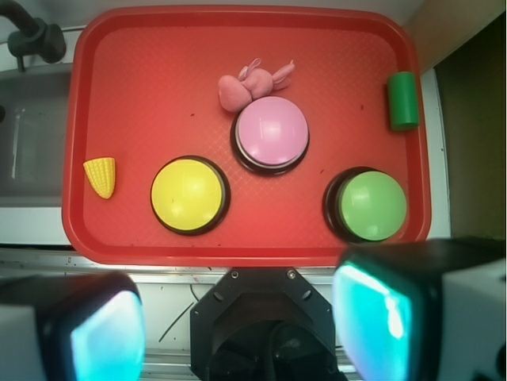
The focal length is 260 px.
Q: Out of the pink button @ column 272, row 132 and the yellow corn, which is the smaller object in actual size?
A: yellow corn
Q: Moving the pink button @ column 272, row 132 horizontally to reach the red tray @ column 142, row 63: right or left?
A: left
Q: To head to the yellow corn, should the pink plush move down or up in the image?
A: down
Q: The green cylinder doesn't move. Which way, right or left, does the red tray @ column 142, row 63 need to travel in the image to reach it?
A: right
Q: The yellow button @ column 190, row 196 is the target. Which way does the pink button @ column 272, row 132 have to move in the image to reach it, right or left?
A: left
